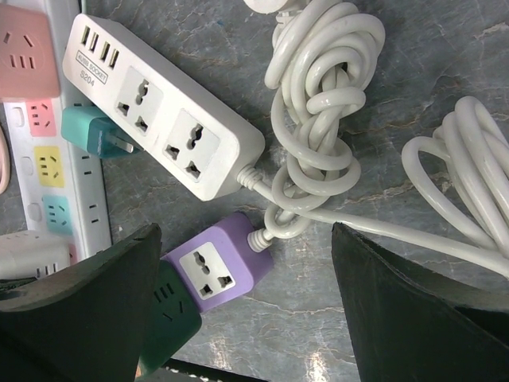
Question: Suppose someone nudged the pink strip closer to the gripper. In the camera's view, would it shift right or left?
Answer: Right.

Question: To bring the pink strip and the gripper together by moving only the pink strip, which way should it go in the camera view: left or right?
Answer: Right.

